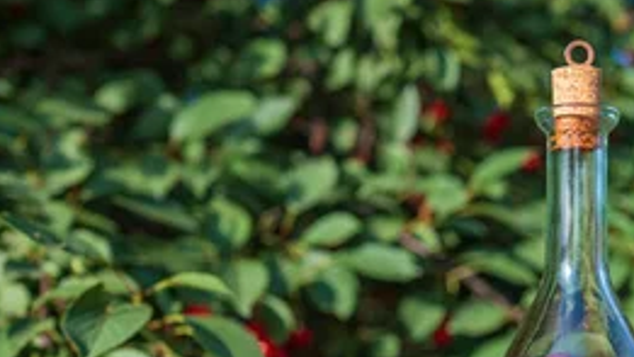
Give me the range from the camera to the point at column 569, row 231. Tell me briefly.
Around 58.0 centimeters.
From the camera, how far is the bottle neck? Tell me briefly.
Close to 57.7 centimeters.
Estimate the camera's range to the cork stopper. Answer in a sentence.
The cork stopper sits about 54.7 centimeters away.
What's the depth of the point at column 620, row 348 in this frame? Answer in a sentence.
I'd estimate 57.9 centimeters.
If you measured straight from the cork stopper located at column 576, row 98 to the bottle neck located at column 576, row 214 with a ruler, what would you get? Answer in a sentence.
I get 5.4 centimeters.
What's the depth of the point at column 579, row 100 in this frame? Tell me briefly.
Somewhere near 54.8 centimeters.
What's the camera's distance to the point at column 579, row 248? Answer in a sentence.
It's about 58.2 centimeters away.
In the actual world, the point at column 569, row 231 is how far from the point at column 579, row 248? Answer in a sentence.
The distance is about 0.9 centimeters.
